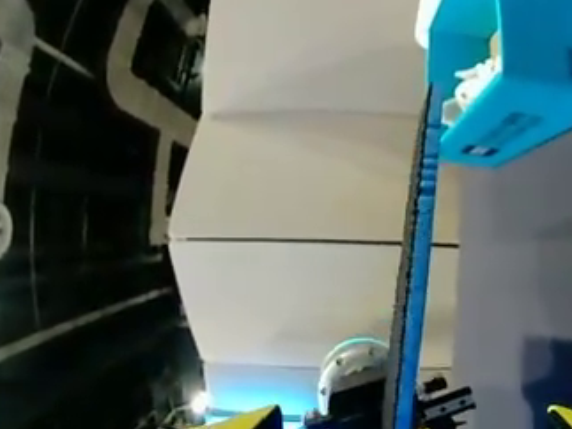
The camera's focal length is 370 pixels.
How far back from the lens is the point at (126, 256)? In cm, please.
615.4 cm
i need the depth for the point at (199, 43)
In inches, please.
261.9 in
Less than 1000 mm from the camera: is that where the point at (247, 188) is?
nope
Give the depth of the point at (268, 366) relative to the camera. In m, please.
1.997 m
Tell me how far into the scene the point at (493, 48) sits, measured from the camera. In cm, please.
61.6 cm
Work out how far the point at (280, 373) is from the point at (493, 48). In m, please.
1.887 m
